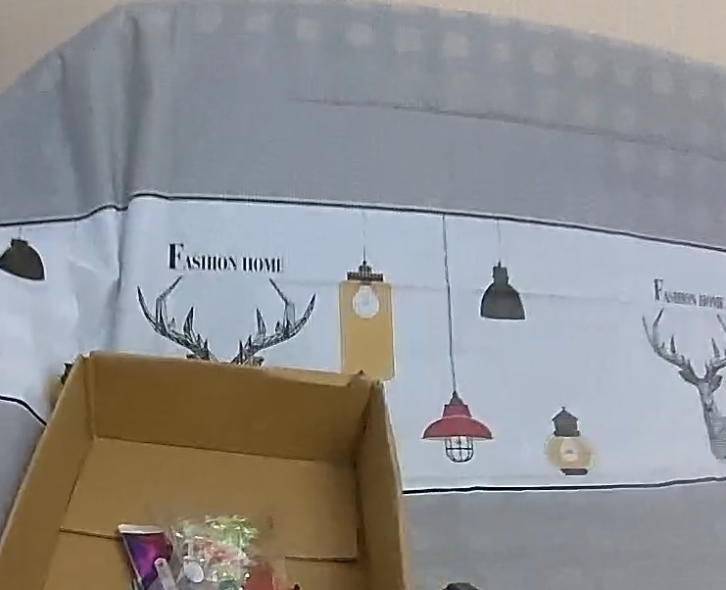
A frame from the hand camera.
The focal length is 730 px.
**Question:** distance camera the surface at (393,537)
No need to be exact. Answer in a sentence.
**Answer:** The depth is 51cm.

**Question:** The surface at (310,319) is how far from the camera? No need to be exact. Tell me briefly.
**Answer:** Somewhere near 78cm.

**Question:** Compute the depth of the surface at (698,356) in camera coordinates. No need to be exact. Tell me briefly.
**Answer:** Close to 89cm.

**Question:** what is distance between the surface at (556,356) and the surface at (321,61)
No need to be exact. Tell me briefly.
**Answer:** Somewhere around 44cm.

**Question:** depth from camera for the surface at (556,356)
No need to be exact. Answer in a sentence.
**Answer:** It's about 84cm away.

**Question:** Compute the depth of the surface at (321,61) in camera coordinates. No need to be exact. Tell me briefly.
**Answer:** Roughly 85cm.

